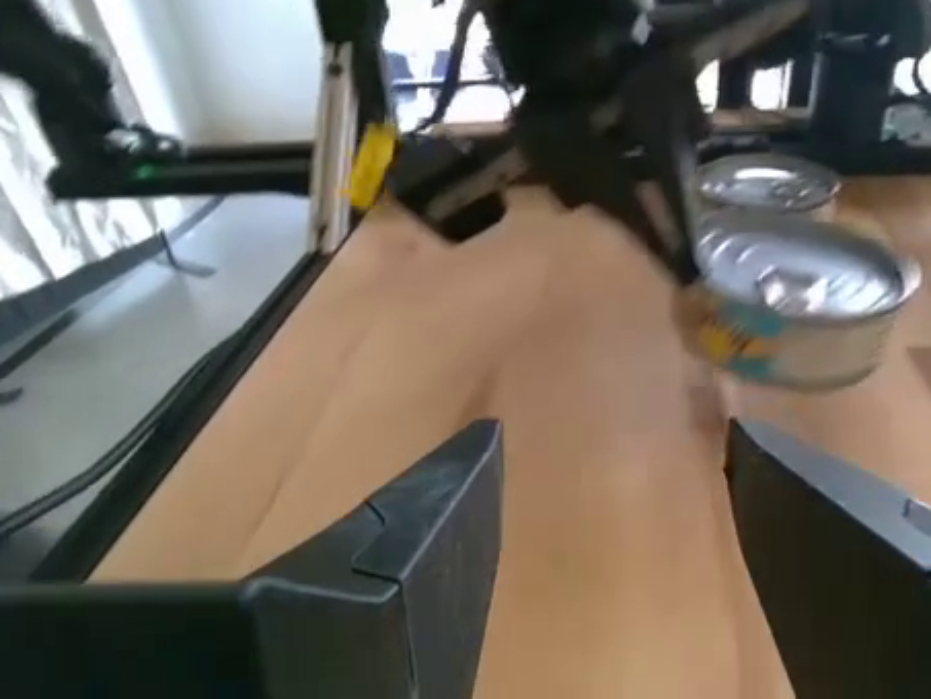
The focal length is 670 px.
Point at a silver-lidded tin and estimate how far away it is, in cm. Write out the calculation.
Position in the image: (802, 290)
Endpoints: (696, 287), (892, 321)
Size in pixels = √((892 - 696)² + (321 - 287)²) = 199 px
Real size ≈ 6.9 cm
Depth = focal length × real size / size in pixels = 670 × 6.9 / 199 = 23.2 cm
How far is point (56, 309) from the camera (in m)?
1.964
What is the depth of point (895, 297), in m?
0.236
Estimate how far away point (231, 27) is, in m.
2.521
